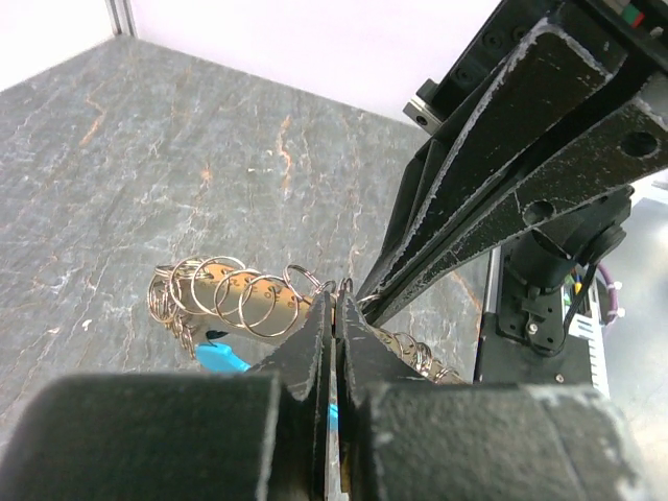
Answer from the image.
For this image, determine the depth of the spot at (x=523, y=120). Report lengths in mm. Answer: 115 millimetres
How far is the spot at (x=46, y=183) from where the picture was taken (mm)? Answer: 468 millimetres
How much distance separates the camera from the spot at (x=422, y=193) (mm)? Answer: 167 millimetres
Please tell me the depth of the spot at (x=270, y=251) as seen from the camera. Report lengths in mm. Answer: 453 millimetres
